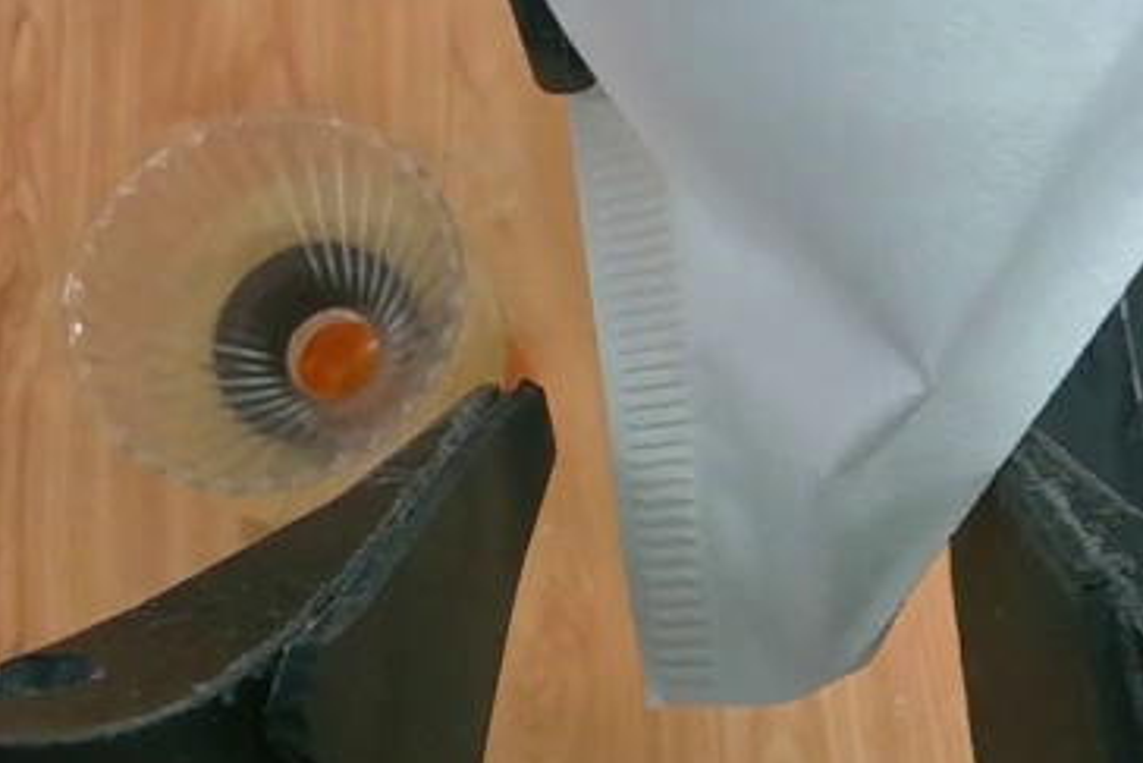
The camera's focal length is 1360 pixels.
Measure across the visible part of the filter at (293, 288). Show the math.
True size ≈ 9.6 cm
Edge pixels: (107, 425), (434, 186)
Apparent size = √((434 - 107)² + (425 - 186)²) = 405 px
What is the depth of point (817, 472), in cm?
11.9
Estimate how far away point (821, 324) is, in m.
0.114
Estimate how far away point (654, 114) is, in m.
0.115
